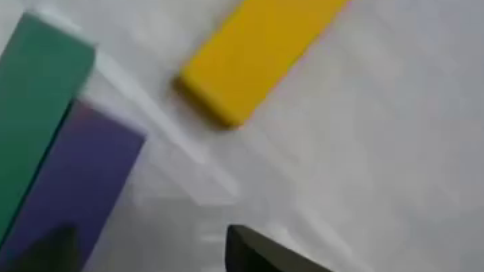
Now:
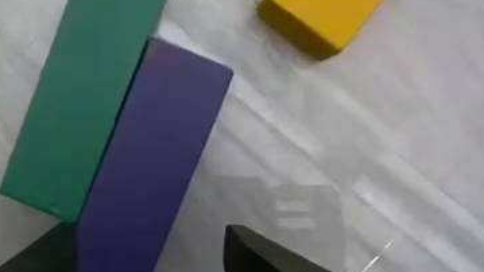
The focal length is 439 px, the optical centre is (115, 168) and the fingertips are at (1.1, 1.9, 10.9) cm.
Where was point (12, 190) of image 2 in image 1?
out of view
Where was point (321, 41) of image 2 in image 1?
[226, 114]
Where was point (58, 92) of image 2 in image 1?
out of view
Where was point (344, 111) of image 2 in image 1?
[246, 172]
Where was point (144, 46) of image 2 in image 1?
[68, 105]
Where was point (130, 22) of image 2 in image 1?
[56, 83]
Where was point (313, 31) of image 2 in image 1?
[220, 106]
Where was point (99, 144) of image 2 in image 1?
[18, 192]
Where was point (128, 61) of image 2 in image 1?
[52, 118]
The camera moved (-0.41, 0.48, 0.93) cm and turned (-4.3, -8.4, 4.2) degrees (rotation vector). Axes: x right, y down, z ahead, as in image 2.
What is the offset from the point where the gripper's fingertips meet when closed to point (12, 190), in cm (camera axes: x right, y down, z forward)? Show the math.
Same point in image 1: out of view, so can't triangulate
Depth by eye ≈ 12.2 cm
Right of the camera = (x − centre x) × depth ÷ focal length = (12 − 115) × 12.2 ÷ 439 = -2.9 cm
Down from the camera = (y − centre y) × depth ÷ focal length = (190 − 168) × 12.2 ÷ 439 = 0.6 cm
From the fingertips = (right, down, depth) − fingertips = (-2.9, 0.6, 12.2) − (1.1, 1.9, 10.9) = (-4.0, -1.3, 1.3) cm
Would closing now pinch that exact spot? no
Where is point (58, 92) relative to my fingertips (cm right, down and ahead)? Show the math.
Same point in image 1: out of view, so can't triangulate
Depth by eye ≈ 12.0 cm
Right of the camera = (x − centre x) × depth ÷ focal length = (58 − 115) × 12.0 ÷ 439 = -1.6 cm
Down from the camera = (y − centre y) × depth ÷ focal length = (92 − 168) × 12.0 ÷ 439 = -2.1 cm
From the fingertips = (right, down, depth) − fingertips = (-1.6, -2.1, 12.0) − (1.1, 1.9, 10.9) = (-2.7, -4.0, 1.1) cm
Would closing now pinch that exact spot? no
